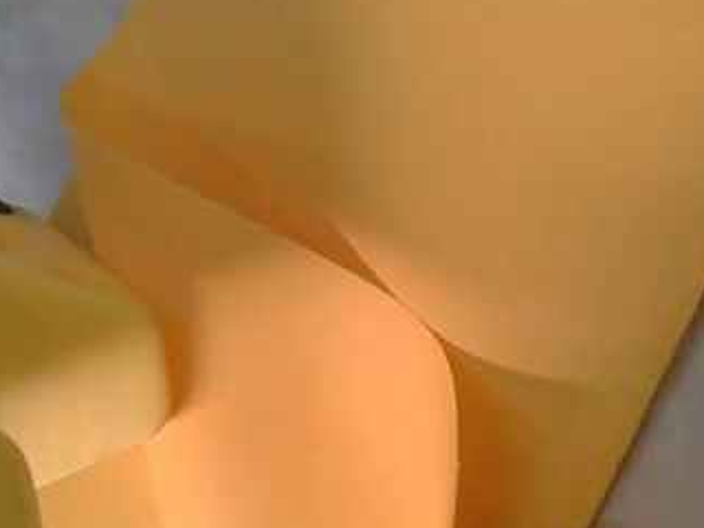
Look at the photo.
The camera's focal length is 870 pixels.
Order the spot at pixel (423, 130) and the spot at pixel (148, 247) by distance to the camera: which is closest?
The spot at pixel (423, 130) is closer to the camera.
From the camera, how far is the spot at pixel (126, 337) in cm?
Estimated at 10.5 cm.
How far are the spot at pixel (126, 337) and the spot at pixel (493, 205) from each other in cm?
Approximately 4.9 cm.
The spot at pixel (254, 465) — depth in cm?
Close to 10.9 cm.
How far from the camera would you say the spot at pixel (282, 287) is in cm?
Somewhere near 10.1 cm.
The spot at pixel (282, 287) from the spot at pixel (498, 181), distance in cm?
Looks like 3.3 cm.
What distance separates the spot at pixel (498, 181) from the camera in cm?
The spot at pixel (498, 181) sits about 7.8 cm away.
